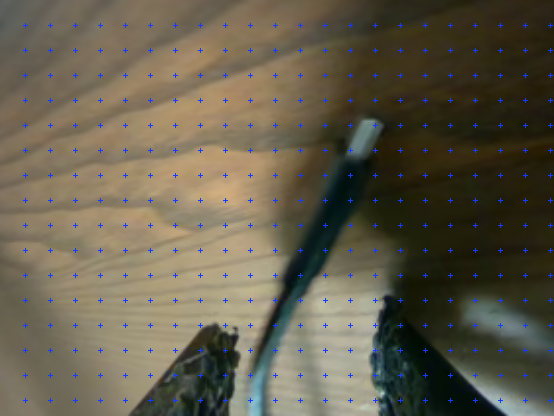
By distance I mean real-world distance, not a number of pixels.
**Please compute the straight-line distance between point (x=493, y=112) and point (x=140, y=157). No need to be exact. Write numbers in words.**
Four inches

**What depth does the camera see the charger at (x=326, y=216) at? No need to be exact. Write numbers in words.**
Four inches

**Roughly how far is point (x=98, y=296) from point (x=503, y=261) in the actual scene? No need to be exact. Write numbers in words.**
Seven inches

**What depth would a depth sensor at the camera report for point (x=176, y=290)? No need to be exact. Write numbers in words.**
Six inches

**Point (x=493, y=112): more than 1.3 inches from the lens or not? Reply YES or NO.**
YES

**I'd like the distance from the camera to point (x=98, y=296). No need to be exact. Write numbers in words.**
Eight inches

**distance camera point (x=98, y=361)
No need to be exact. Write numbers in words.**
Nine inches

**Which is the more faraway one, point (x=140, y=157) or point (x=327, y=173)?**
Point (x=140, y=157)

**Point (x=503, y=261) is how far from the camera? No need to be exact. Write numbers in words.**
Three inches

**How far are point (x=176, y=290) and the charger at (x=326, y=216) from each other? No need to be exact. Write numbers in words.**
Three inches

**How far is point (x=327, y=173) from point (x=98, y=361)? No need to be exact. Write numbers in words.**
Eight inches

